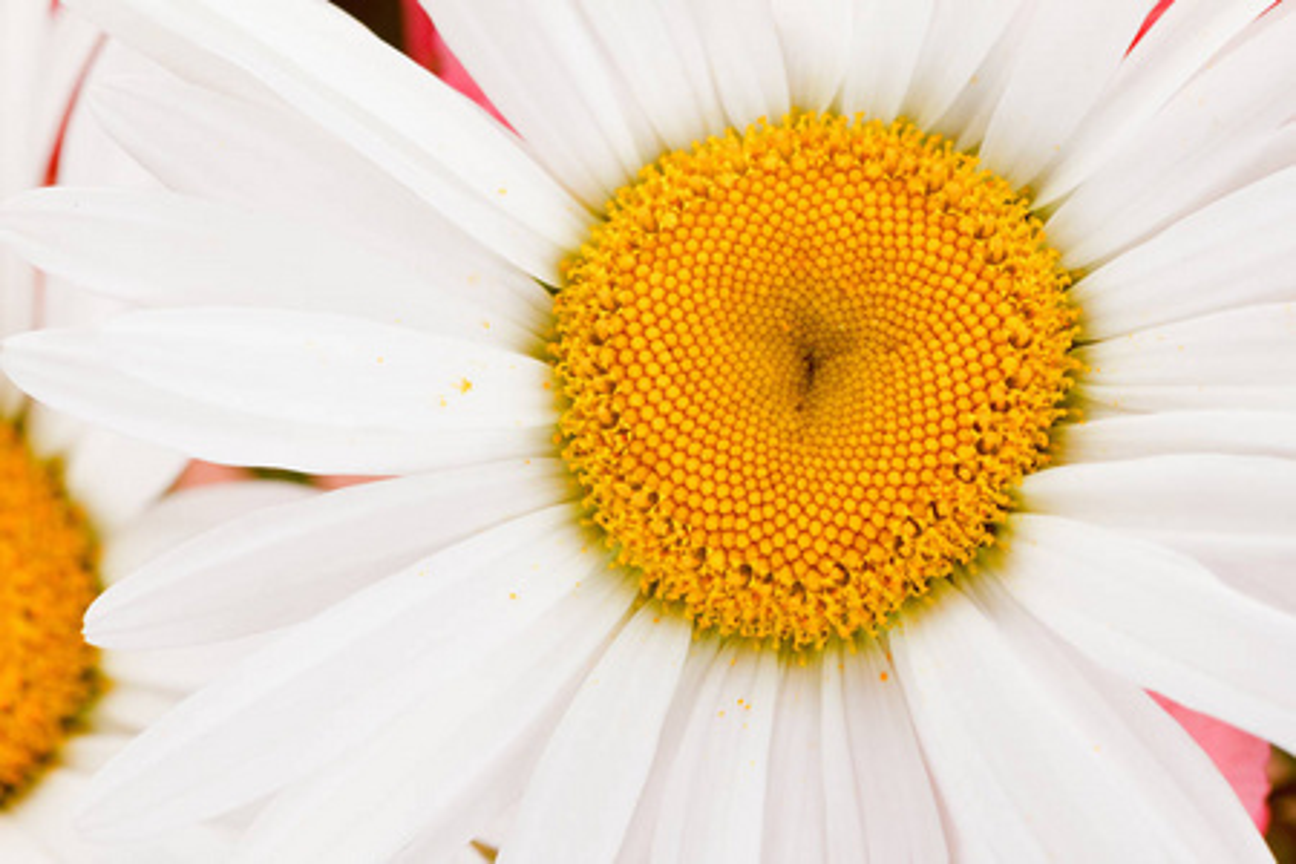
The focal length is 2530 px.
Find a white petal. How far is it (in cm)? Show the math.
Location: (347, 675)
Endpoints: (87, 825), (583, 537)
Size in the image = sqrt((583 - 87)**2 + (825 - 537)**2) = 574 px
Physical size ~ 2.6 cm
Depth = focal length * physical size / size in the image = 2530 * 2.6 / 574 = 11.5 cm
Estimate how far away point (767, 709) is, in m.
0.120
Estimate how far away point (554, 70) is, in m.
0.117
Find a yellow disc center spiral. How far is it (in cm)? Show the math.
Location: (807, 370)
Endpoints: (646, 588), (969, 156)
Size in the image = sqrt((969 - 646)**2 + (588 - 156)**2) = 539 px
Physical size ~ 2.5 cm
Depth = focal length * physical size / size in the image = 2530 * 2.5 / 539 = 11.7 cm
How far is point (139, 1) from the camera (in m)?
0.109
